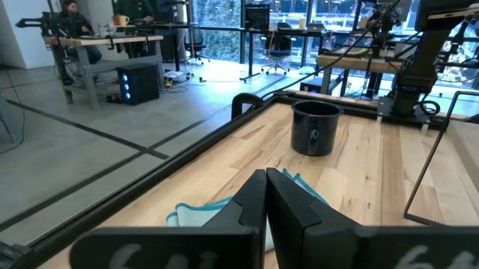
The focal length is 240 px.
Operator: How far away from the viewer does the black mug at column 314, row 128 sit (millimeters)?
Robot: 469 millimetres
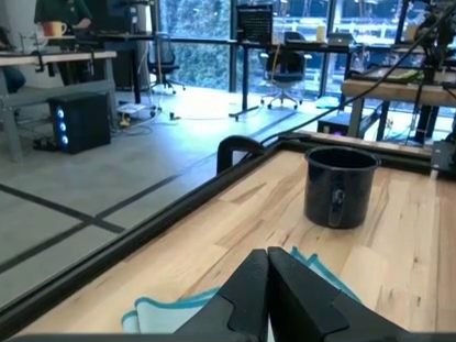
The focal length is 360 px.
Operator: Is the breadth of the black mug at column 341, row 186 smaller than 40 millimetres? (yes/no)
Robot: no
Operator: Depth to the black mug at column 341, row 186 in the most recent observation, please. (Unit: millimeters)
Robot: 467 millimetres
